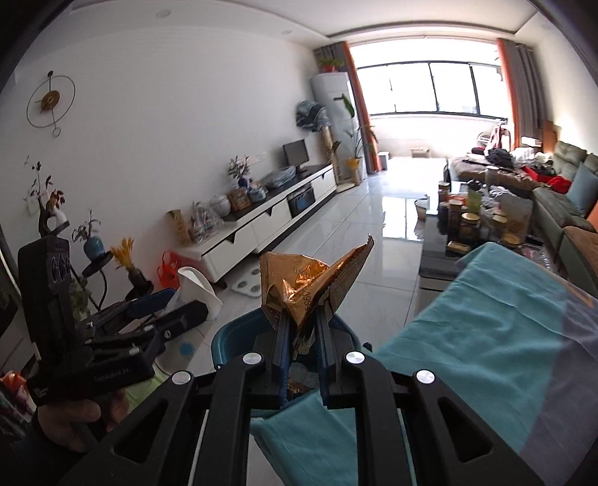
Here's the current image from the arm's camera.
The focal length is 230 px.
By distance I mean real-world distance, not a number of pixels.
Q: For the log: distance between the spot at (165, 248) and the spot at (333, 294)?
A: Approximately 1.75m
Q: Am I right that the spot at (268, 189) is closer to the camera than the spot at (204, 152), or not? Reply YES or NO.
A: NO
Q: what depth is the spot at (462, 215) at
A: Approximately 0.84m
